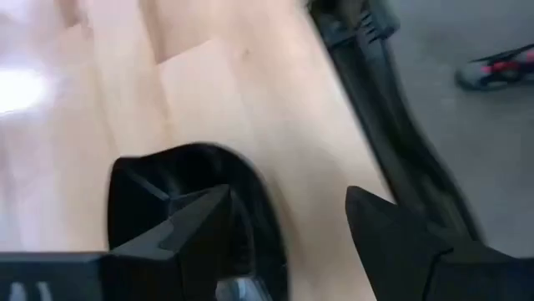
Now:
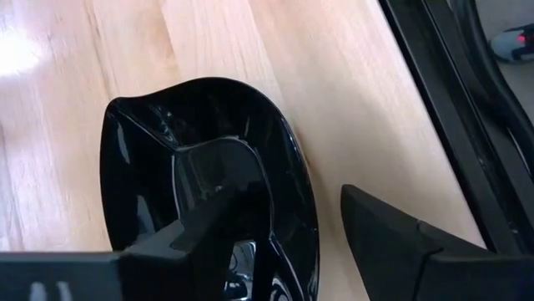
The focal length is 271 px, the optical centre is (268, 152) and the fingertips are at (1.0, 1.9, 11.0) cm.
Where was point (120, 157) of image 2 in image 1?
[124, 206]
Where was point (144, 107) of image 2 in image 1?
[144, 165]
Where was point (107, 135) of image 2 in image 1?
[114, 187]
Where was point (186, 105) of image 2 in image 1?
[181, 163]
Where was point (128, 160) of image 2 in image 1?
[130, 208]
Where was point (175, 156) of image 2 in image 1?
[170, 204]
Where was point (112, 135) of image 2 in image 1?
[118, 187]
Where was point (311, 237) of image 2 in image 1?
[277, 273]
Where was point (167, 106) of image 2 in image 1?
[163, 164]
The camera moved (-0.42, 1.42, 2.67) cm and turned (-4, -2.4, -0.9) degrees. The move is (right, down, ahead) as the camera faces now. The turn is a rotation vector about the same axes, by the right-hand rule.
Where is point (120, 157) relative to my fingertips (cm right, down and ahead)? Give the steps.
In image 1: (124, 206)
Lens distortion: small
With the camera's turn undone = (124, 206) rotated by (4, 2.4, 0.9) degrees = (139, 184)
Shift in y = 184 − 157 = 27 px
Pixels from centre = 184 − 152 = 32 px
Depth = (focal length × move down − pixels from centre × move ahead) / shift = (271 × 1.42 − 32 × 2.67) / 27 = (384.82 − 85.44) / 27 = 299.38 / 27 = 11.1 cm
Right of the camera = (x − centre x) × depth / focal length = (120 − 268) × 11.1 / 271 = -6.1 cm
Down from the camera = (y − centre y) × depth / focal length = (157 − 152) × 11.1 / 271 = 0.2 cm
From the fingertips = (right, down, depth) − fingertips = (-6.1, 0.2, 11.1) − (1.0, 1.9, 11.0) = (-7.1, -1.7, 0.1) cm
Between the fingers? no
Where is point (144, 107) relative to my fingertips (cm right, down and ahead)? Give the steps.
In image 1: (144, 165)
Lens distortion: small
With the camera's turn undone = (144, 165) rotated by (4, 2.4, 0.9) degrees = (158, 144)
Shift in y = 144 − 107 = 37 px
Pixels from centre = 144 − 152 = -8 px
Depth = (focal length × move down − pixels from centre × move ahead) / shift = (271 × 1.42 − (-8) × 2.67) / 37 = (384.82 − (-21.36)) / 37 = 406.18 / 37 = 11.0 cm
Right of the camera = (x − centre x) × depth / focal length = (144 − 268) × 11.0 / 271 = -5.0 cm
Down from the camera = (y − centre y) × depth / focal length = (107 − 152) × 11.0 / 271 = -1.8 cm
From the fingertips = (right, down, depth) − fingertips = (-5.0, -1.8, 11.0) − (1.0, 1.9, 11.0) = (-6.0, -3.7, 0.0) cm
Between the fingers? no
